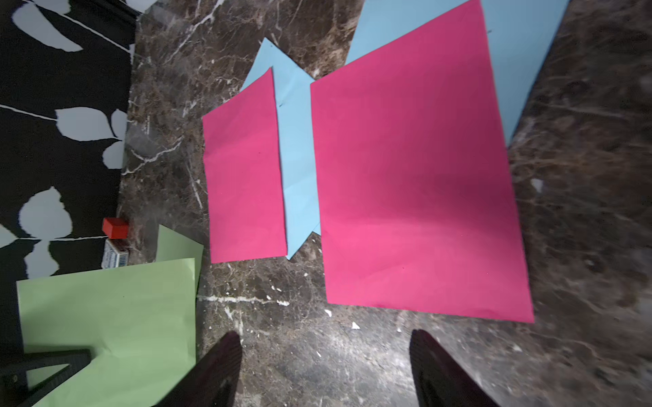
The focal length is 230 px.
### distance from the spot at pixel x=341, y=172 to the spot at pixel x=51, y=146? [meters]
I'd say 0.66 m.

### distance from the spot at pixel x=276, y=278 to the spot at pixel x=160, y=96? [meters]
I'd say 0.43 m.

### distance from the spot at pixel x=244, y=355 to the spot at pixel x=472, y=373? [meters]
I'd say 0.24 m.

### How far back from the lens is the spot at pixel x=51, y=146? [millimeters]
Depth: 483 mm.

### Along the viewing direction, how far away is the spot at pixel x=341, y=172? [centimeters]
22 cm, roughly.

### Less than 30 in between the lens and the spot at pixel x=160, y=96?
Yes

